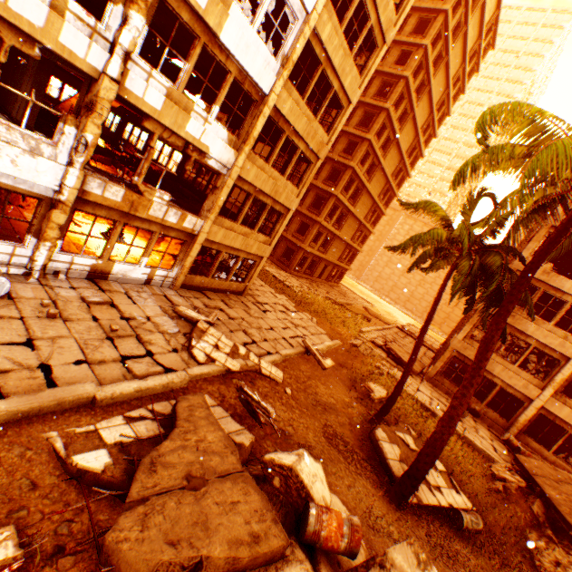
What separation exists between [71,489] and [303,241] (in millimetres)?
28284

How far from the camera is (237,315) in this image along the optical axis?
13.9m

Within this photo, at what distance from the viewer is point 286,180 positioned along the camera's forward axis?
1448 cm

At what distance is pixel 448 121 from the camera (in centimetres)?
7020

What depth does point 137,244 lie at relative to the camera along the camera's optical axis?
1455cm

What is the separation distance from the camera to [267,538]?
12.5 feet

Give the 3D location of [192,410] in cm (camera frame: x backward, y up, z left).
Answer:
(-616, -264, 199)

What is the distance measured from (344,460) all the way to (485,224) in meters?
9.36

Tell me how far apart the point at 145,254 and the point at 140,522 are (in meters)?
9.24

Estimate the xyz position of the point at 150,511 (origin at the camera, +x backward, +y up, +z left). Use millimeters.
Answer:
(-3825, -2993, 1794)

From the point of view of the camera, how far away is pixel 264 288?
21.2m

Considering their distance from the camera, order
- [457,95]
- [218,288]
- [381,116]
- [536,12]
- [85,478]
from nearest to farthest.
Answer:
[85,478] < [218,288] < [381,116] < [457,95] < [536,12]

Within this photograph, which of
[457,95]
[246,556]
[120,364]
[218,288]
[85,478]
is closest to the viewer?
[246,556]

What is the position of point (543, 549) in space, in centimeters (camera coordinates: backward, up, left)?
(-971, -882, -861)

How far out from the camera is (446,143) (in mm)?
69984

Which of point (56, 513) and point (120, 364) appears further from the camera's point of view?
point (120, 364)

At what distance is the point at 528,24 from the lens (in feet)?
210

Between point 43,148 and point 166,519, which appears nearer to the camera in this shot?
point 166,519

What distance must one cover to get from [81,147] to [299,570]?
33.8 feet

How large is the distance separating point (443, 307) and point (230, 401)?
60.4 metres

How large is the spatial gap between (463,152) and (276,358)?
255ft

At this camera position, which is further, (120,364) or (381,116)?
(381,116)

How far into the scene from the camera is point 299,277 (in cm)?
3245
